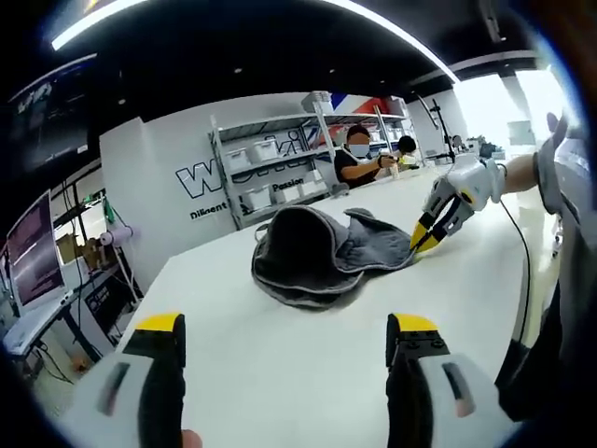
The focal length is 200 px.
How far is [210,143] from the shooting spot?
8.289ft

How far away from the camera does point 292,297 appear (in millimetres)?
289

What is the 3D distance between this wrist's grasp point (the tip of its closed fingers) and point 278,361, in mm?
112

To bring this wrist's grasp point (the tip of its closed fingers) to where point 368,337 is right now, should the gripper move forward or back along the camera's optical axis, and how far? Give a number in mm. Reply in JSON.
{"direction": "forward", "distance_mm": 50}

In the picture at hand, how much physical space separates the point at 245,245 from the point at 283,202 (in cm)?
191.5

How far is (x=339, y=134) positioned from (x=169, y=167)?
279.1 centimetres

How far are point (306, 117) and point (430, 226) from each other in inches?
108.54

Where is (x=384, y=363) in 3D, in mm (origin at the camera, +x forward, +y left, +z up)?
(134, -86, -127)

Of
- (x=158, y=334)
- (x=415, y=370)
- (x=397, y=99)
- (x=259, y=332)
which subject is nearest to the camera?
(x=415, y=370)

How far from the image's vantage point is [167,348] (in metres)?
0.07

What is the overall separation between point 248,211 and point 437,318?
253.6 centimetres

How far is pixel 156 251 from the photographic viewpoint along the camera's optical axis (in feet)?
7.16

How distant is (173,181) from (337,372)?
2.84m

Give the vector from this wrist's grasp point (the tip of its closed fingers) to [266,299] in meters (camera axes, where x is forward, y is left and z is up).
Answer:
(0.195, 0.042, -0.075)

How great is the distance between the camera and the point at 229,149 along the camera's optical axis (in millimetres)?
2611

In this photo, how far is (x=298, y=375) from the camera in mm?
153

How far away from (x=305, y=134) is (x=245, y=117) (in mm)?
1063

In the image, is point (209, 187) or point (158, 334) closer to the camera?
point (158, 334)

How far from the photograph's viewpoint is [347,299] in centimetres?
25.5

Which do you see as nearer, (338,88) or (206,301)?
(206,301)

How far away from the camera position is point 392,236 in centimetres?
37.1

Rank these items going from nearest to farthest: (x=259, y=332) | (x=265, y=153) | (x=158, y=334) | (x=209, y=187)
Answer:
(x=158, y=334), (x=259, y=332), (x=265, y=153), (x=209, y=187)

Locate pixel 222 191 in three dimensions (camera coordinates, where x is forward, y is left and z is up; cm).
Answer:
(265.9, 99.6, 48.3)

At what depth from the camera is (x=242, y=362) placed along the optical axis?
18.6 centimetres

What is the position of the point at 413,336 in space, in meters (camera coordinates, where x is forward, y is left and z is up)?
(0.071, -0.059, -0.054)

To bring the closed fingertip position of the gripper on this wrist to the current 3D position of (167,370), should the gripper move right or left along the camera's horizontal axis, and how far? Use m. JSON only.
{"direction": "left", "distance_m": 0.049}

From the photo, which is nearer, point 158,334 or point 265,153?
point 158,334
